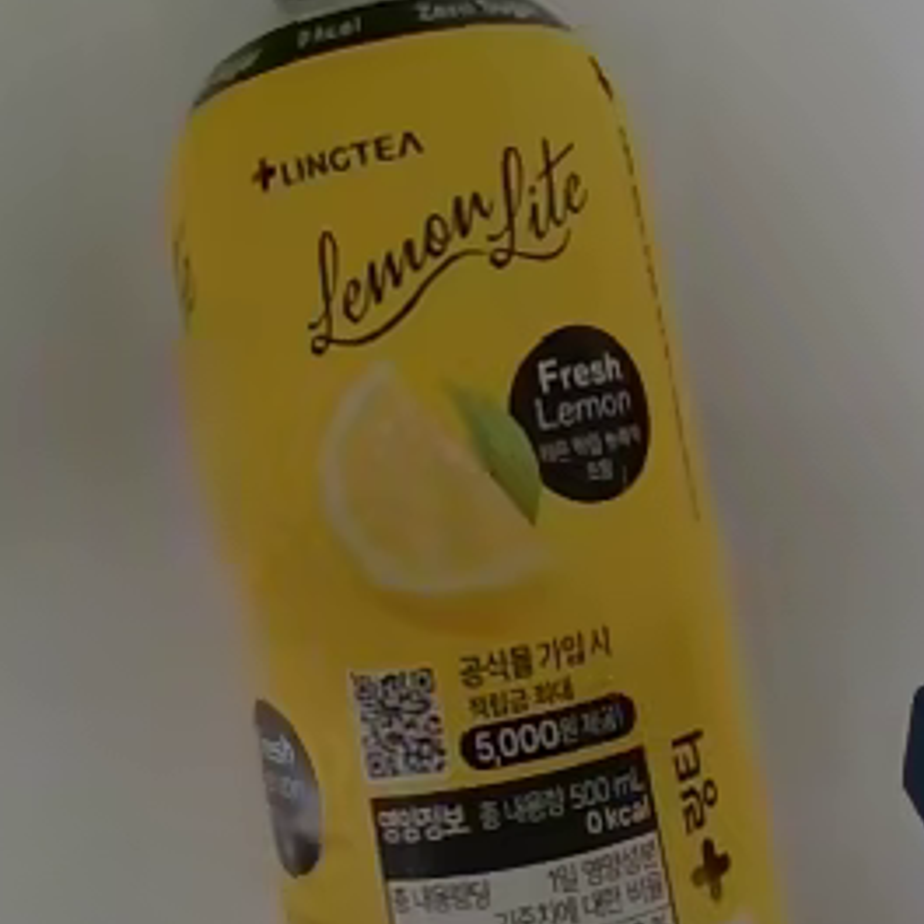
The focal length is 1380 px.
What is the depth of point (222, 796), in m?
0.213
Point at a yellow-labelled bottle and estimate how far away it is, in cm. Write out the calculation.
Pixel: (446, 446)
Edges: (257, 645), (718, 561)
Span in the image = sqrt((718 - 257)^2 + (645 - 561)^2) = 469 px
Real span: about 5.6 cm
Distance from the camera = focal length * real span / span in the image = 1380 * 5.6 / 469 = 16.5 cm
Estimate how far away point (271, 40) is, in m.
0.164
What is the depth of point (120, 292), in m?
0.217
